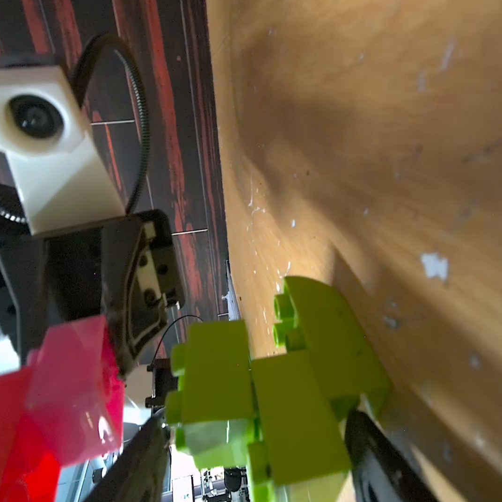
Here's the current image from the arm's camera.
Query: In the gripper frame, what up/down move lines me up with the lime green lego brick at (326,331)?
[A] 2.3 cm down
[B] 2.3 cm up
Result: B
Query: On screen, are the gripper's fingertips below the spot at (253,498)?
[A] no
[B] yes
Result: A
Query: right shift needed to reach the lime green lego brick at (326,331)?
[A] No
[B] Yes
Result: B
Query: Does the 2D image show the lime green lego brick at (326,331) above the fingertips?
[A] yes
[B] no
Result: A
